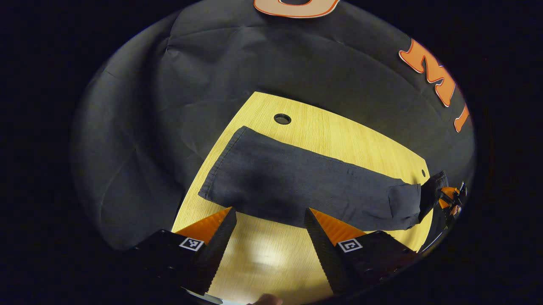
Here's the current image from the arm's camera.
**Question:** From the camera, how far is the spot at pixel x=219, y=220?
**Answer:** about 108 mm

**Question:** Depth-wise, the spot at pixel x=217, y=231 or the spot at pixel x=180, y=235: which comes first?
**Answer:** the spot at pixel x=180, y=235

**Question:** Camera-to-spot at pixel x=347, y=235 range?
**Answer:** about 77 mm

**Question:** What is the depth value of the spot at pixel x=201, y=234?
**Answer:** about 78 mm

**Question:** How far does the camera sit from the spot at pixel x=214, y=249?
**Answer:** about 71 mm

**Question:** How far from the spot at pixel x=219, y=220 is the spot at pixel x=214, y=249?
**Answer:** about 39 mm

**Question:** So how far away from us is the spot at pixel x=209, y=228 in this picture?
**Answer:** about 90 mm

